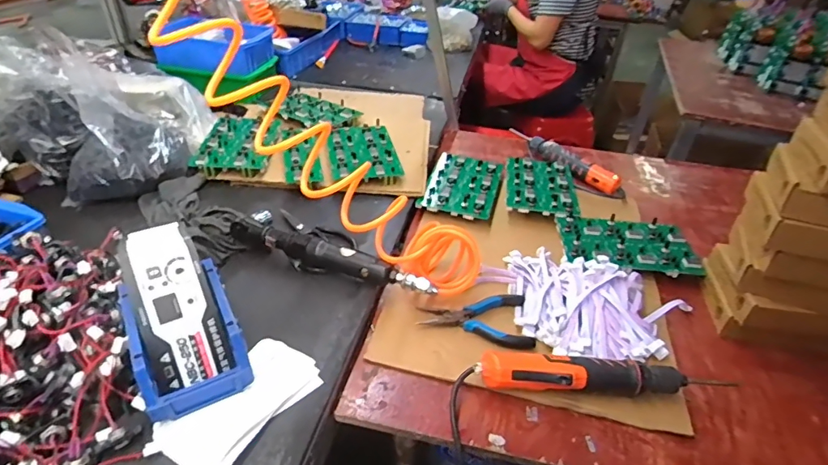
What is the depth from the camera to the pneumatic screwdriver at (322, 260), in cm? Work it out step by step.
Edge pixels: (229, 229), (435, 287)
Actual size parallel to the image plane ≈ 29.8 cm
Apparent size = √((435 − 229)² + (287 − 229)²) = 214 px
Focal length ≈ 470 px
Depth = focal length × actual size / apparent size = 470 × 29.8 / 214 = 65.4 cm
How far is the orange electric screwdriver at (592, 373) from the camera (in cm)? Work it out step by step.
Edge pixels: (478, 368), (738, 385)
Actual size parallel to the image plane ≈ 30.3 cm
Apparent size = √((738 − 478)² + (385 − 368)²) = 261 px
Depth = focal length × actual size / apparent size = 470 × 30.3 / 261 = 54.6 cm
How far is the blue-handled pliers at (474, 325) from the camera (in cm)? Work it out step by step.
Edge pixels: (418, 308), (535, 345)
Actual size parallel to the image plane ≈ 16.5 cm
Apparent size = √((535 − 418)² + (345 − 308)²) = 123 px
Depth = focal length × actual size / apparent size = 470 × 16.5 / 123 = 63.0 cm
